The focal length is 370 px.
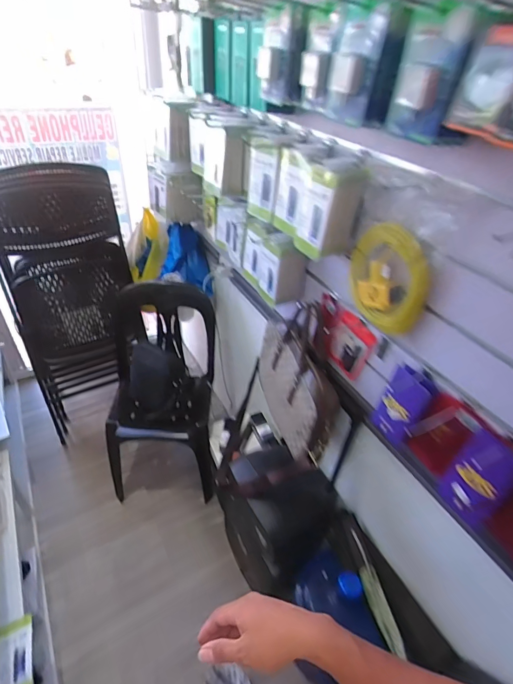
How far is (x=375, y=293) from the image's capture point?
2.256ft

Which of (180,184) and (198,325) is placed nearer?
(180,184)

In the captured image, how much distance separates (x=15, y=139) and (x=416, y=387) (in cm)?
159.7

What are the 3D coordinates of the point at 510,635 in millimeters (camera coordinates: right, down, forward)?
(462, 533, 672)

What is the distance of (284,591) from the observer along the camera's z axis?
102.5 centimetres

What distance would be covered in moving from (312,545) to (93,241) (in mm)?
1385

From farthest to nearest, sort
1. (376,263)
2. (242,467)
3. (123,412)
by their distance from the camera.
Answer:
(123,412) > (242,467) > (376,263)

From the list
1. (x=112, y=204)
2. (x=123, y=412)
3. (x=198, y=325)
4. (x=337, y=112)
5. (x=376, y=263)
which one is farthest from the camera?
(x=198, y=325)

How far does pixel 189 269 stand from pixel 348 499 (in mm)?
1002

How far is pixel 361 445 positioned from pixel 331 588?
15.11 inches

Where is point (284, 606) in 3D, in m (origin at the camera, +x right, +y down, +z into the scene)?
(0.035, 0.331, 0.463)

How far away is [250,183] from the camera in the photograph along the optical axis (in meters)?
0.861

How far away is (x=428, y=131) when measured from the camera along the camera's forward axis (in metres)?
0.476

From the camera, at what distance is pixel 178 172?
1.174 m

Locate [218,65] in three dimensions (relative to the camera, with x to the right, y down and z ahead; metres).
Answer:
(-0.090, -0.649, 0.868)

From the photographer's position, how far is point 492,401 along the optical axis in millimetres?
577

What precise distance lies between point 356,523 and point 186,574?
75.1 centimetres

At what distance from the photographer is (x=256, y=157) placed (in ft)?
2.670

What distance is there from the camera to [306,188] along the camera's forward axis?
723 mm

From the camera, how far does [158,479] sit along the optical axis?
1.582m

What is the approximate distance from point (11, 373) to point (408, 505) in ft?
6.231

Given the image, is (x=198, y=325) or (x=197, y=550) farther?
(x=198, y=325)

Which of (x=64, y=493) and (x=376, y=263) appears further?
(x=64, y=493)
